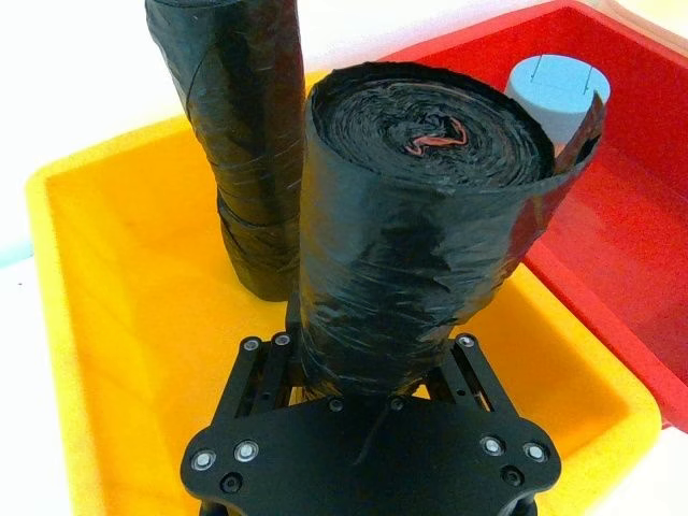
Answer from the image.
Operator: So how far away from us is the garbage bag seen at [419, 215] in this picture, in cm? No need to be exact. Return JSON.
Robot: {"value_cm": 7}
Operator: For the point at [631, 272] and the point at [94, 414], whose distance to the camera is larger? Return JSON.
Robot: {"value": "point at [631, 272]"}
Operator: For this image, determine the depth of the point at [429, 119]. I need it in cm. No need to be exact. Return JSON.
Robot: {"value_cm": 9}
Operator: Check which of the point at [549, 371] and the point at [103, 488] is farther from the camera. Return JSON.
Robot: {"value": "point at [549, 371]"}
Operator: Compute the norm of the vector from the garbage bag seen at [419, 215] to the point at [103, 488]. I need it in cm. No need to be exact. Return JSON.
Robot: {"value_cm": 13}
